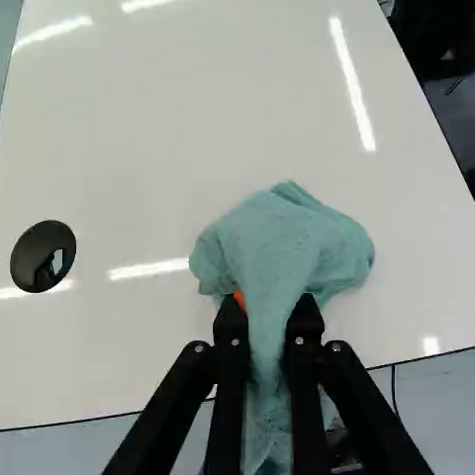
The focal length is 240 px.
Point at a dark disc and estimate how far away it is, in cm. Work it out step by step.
Location: (42, 255)
Edge pixels: (15, 284), (70, 229)
Size in the image = √((70 − 15)² + (284 − 229)²) = 78 px
True size ≈ 8.7 cm
Distance = focal length × true size ÷ size in the image = 240 × 8.7 ÷ 78 = 26.8 cm
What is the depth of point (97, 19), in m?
0.367
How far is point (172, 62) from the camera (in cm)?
33.4
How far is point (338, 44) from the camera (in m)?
0.324
